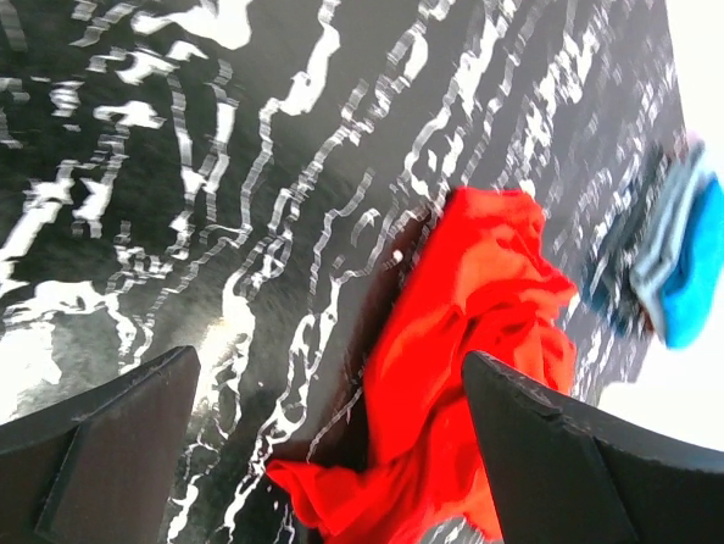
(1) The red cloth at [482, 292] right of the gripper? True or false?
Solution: True.
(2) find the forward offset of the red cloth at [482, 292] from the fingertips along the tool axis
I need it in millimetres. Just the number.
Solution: 146
